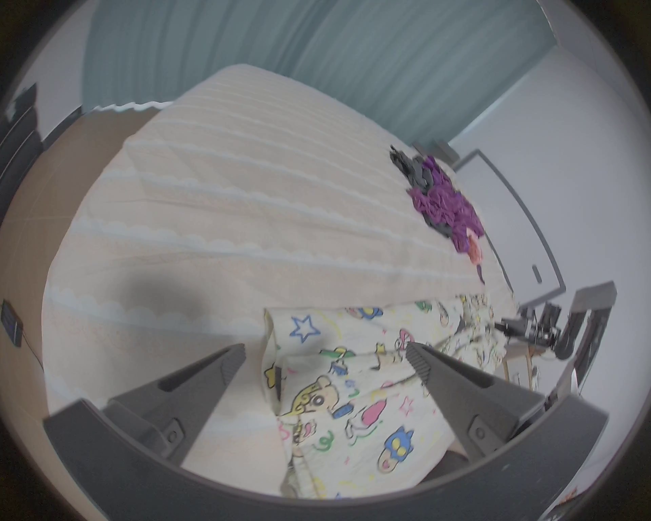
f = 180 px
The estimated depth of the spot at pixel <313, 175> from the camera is 28.5 cm.
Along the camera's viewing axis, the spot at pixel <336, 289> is 20.2 cm out.
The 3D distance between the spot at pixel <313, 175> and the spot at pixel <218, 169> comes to 15.3 cm.
